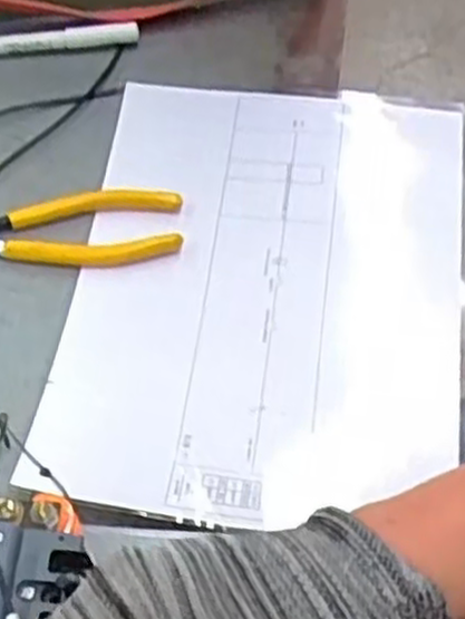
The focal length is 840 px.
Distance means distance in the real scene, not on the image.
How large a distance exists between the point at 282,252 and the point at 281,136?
86mm

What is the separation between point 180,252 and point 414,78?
1103mm

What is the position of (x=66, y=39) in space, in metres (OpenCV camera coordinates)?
(-0.109, -0.171, 0.579)

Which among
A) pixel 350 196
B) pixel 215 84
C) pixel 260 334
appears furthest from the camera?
pixel 215 84

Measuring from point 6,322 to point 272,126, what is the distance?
20.5cm

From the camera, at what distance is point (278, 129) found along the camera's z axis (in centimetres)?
54.1

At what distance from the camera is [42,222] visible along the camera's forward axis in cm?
49.7

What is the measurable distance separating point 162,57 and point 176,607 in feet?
1.406

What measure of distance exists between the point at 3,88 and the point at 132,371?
0.232 m

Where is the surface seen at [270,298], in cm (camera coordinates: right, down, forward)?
(2.0, -0.5, 47.3)

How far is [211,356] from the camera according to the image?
447mm

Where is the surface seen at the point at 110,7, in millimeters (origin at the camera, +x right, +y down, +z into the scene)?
(-81, -194, 594)

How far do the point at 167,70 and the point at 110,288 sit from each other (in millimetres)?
169

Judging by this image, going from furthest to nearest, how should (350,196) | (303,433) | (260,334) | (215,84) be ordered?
(215,84) > (350,196) > (260,334) > (303,433)

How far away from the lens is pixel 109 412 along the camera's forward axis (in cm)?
42.3

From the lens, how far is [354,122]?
1.783 feet

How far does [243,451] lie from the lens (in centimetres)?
41.3

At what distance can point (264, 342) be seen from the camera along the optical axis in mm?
456

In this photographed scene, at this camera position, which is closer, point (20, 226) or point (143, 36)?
point (20, 226)

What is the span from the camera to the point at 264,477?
0.399 metres

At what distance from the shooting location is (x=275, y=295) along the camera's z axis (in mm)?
473

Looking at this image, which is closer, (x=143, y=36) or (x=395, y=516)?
(x=395, y=516)
